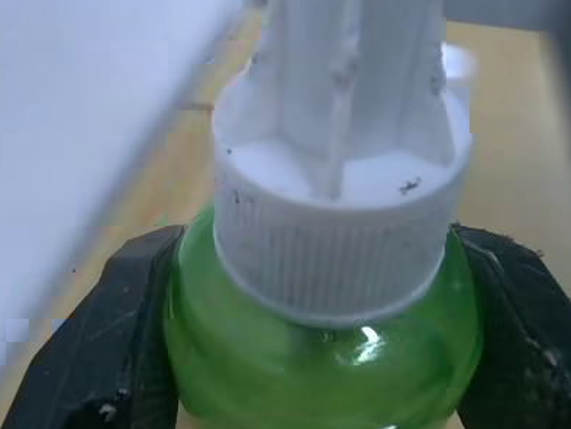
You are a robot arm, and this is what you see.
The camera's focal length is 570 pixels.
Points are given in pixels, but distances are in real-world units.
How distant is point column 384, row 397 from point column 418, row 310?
11 mm
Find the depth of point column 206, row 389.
67 mm
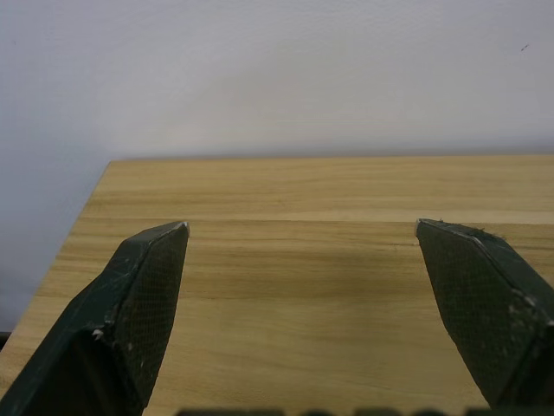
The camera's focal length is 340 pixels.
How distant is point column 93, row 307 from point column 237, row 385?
95 mm
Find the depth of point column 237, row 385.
136 mm
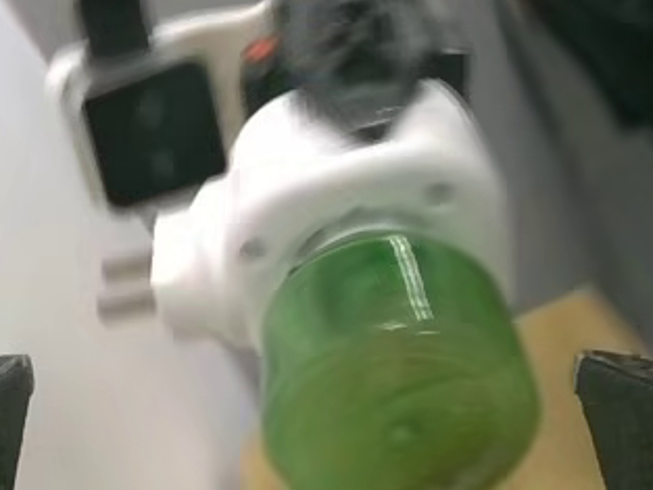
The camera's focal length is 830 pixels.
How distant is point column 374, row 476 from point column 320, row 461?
9 mm
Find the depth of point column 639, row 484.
91 mm
